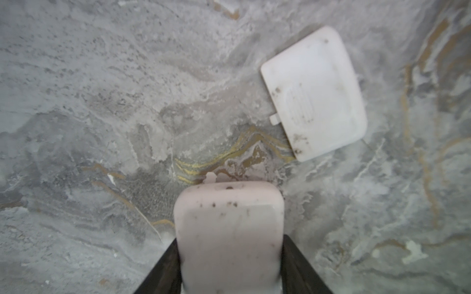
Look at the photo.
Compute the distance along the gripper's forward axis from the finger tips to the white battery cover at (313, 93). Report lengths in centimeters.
1.5 cm.
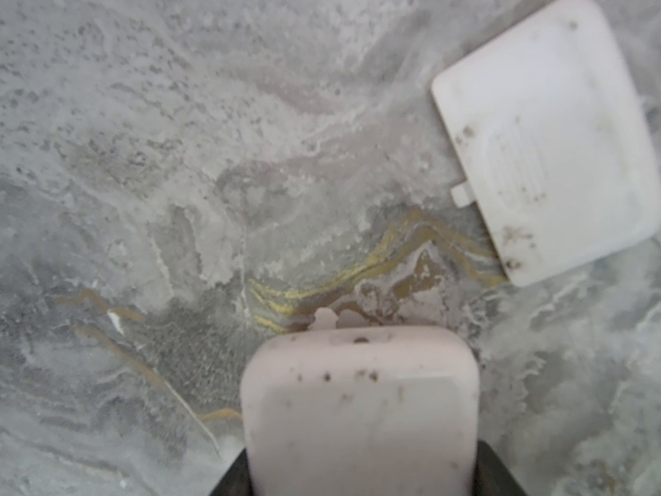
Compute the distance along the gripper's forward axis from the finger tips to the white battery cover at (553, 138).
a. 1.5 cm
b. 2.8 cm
a.
